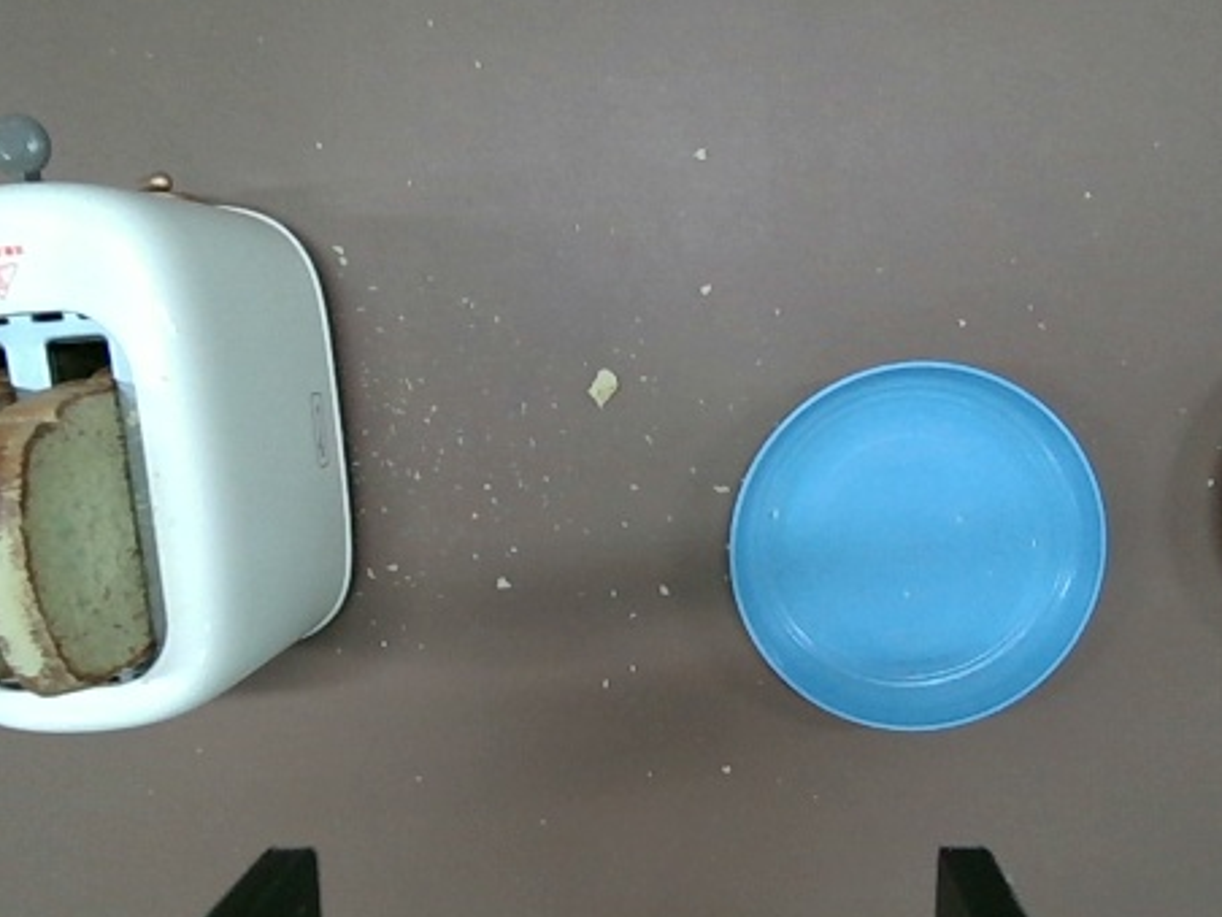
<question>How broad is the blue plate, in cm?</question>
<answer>19.9 cm</answer>
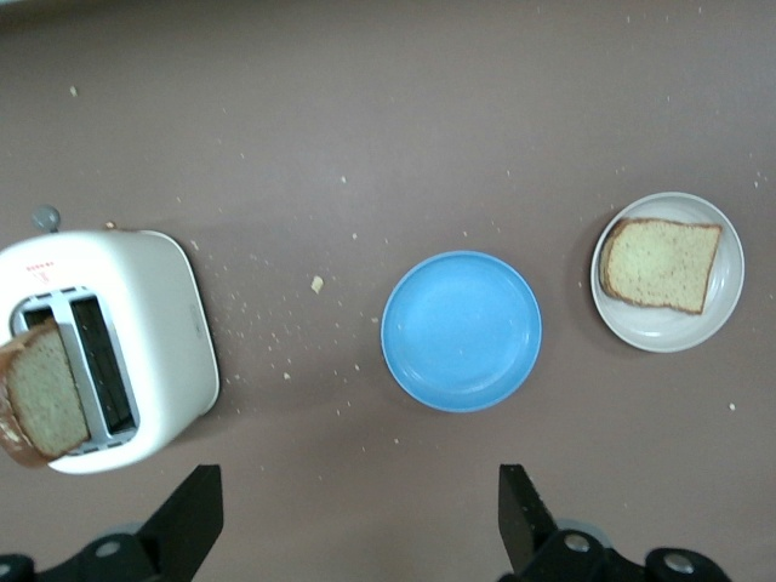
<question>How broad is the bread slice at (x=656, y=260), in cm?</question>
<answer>14.3 cm</answer>
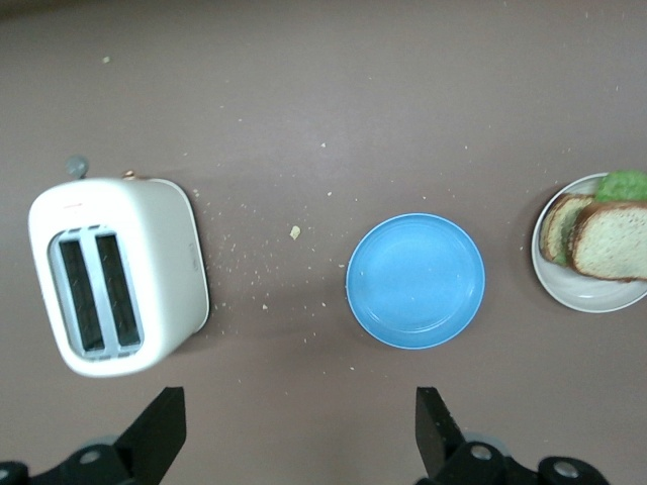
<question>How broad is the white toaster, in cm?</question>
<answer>19.4 cm</answer>
